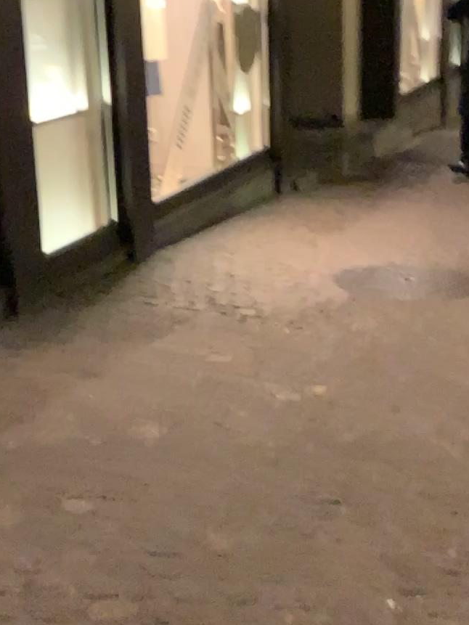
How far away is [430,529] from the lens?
2.91 meters

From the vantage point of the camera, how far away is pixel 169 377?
4.03 meters

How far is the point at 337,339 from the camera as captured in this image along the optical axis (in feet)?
14.5

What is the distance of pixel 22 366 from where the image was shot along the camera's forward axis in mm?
4116

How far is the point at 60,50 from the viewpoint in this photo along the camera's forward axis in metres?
4.83

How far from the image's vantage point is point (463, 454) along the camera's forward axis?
11.1 ft

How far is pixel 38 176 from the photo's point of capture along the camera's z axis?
4.82 m

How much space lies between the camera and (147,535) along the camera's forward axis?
9.52ft

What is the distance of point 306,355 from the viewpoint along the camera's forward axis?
4.25 m
